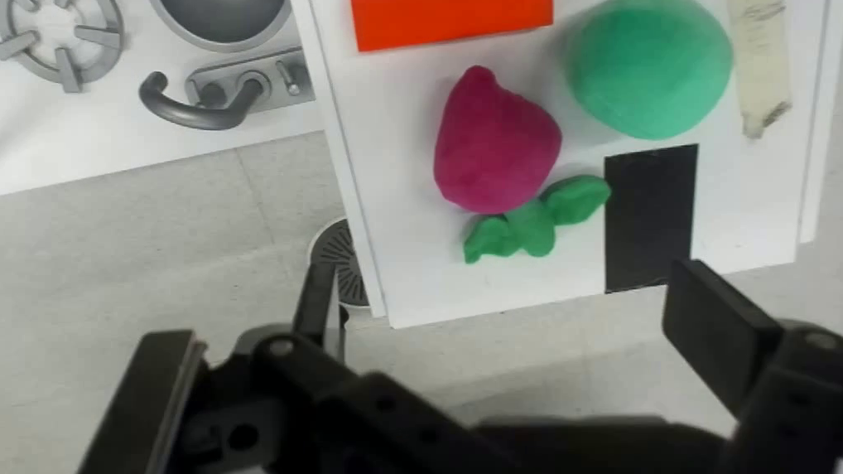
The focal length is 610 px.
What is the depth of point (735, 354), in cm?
13.0
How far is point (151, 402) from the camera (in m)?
0.10
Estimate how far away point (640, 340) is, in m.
1.34
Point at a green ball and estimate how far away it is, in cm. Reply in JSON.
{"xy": [647, 55], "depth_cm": 24.7}
